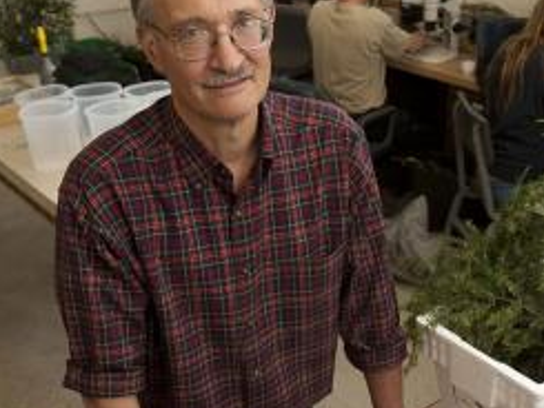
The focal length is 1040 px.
### From end to end, how long is the eyeglasses @ (207,36)? Give it in centimetres. Write numbers in words.
Fifteen centimetres.

### When you look at this picture and think about how far things are from the camera, which would you say is nearer, the microscope @ (431,5) or the eyeglasses @ (207,36)?
The eyeglasses.

